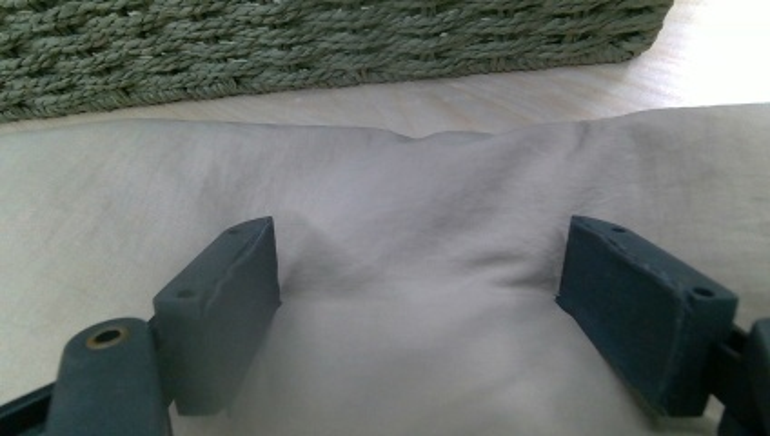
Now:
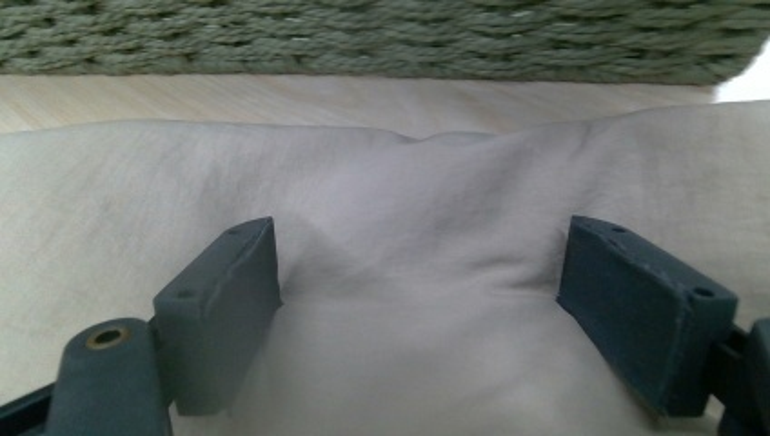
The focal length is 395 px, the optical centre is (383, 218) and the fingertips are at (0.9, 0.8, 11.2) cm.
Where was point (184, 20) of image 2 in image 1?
[176, 37]
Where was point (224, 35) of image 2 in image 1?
[218, 49]
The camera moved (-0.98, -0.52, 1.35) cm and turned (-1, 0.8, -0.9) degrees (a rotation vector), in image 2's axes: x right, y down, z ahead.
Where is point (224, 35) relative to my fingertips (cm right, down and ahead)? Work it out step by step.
Match in image 1: (218, 49)
Lens distortion: small
Without the rotation = (218, 49) rotated by (1, -0.8, 0.9) degrees = (213, 37)
Parallax in x = 213 − 224 = -11 px
Pixels from centre = 213 − 383 = -170 px
Depth = (focal length × move right − pixels from centre × move ahead) ÷ parallax = (395 × (-0.98) − (-170) × 1.35) ÷ (-11) = (-387.1 − (-229.5)) ÷ (-11) = -157.6 ÷ (-11) = 14.3 cm
Right of the camera = (x − centre x) × depth ÷ focal length = (224 − 383) × 14.3 ÷ 395 = -5.8 cm
Down from the camera = (y − centre y) × depth ÷ focal length = (35 − 218) × 14.3 ÷ 395 = -6.6 cm
From the fingertips = (right, down, depth) − fingertips = (-5.8, -6.6, 14.3) − (0.9, 0.8, 11.2) = (-6.7, -7.4, 3.1) cm
Between the fingers? no
